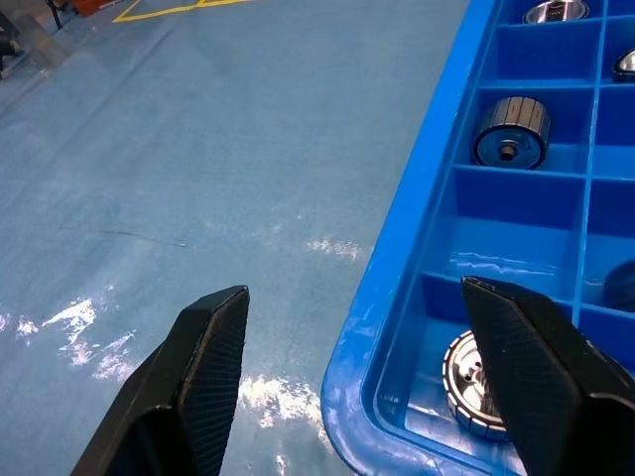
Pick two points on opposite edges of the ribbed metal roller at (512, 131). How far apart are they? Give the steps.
True span ~ 3.0 cm
Edge pixels: (480, 127), (547, 137)
Apparent span = sqrt((547 - 480)**2 + (137 - 127)**2) = 68 px
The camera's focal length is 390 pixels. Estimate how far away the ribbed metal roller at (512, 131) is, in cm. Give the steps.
Depth = focal length * true span / apparent span = 390 * 3.0 / 68 = 17.2 cm
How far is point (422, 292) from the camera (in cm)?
14.9
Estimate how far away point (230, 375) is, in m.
0.090
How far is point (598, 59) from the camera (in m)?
0.183
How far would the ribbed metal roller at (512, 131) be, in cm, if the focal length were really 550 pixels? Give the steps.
Depth = focal length * true span / apparent span = 550 * 3.0 / 68 = 24.3 cm
